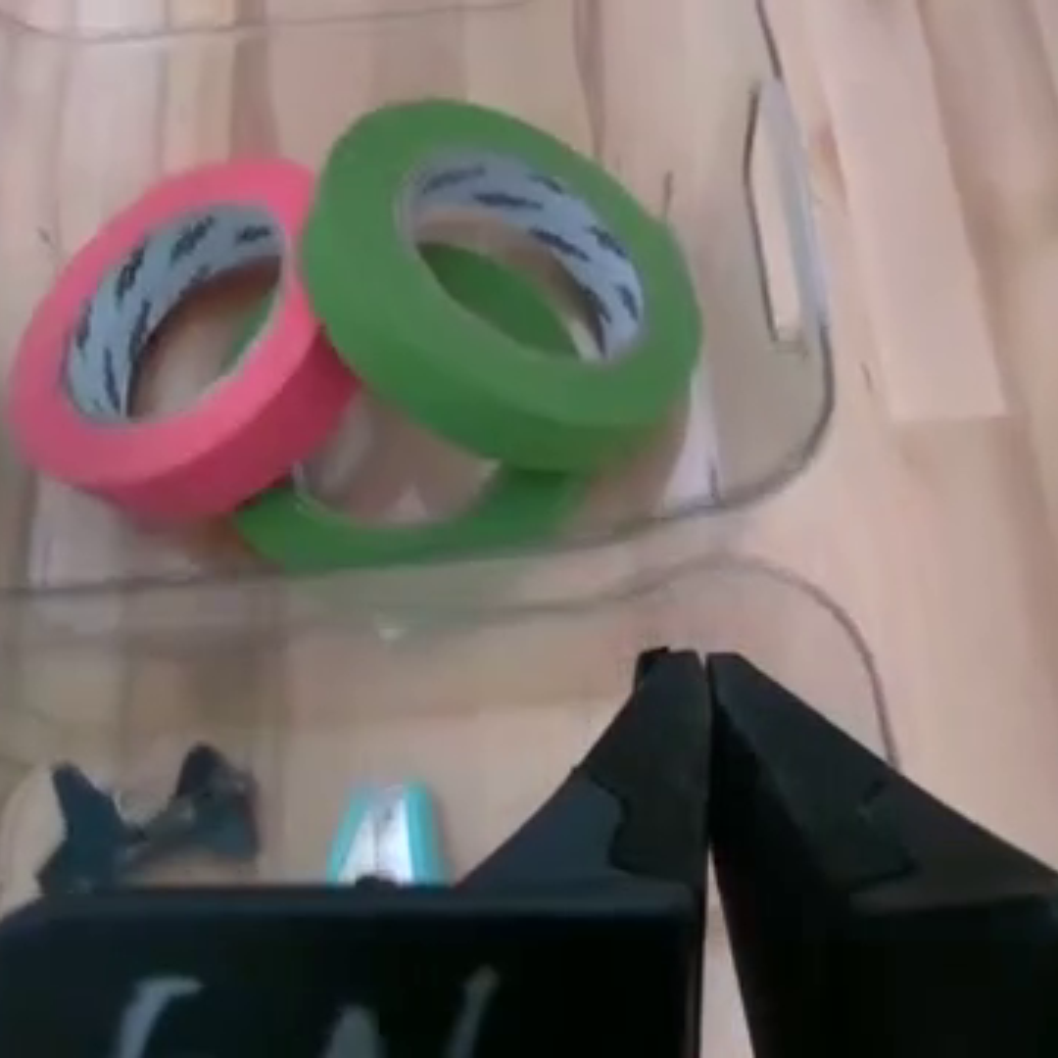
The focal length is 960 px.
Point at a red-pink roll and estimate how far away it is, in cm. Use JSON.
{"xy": [180, 465], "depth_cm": 25.5}
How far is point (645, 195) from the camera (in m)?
0.35
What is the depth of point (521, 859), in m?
0.06
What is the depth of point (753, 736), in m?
0.08
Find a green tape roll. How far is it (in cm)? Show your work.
Pixel: (433, 160)
Edge pixels: (325, 172), (677, 407)
Span in pixels = sqrt((677 - 325)^2 + (407 - 172)^2) = 423 px
Real span ≈ 11.5 cm
Depth = focal length * real span / span in pixels = 960 * 11.5 / 423 = 26.1 cm
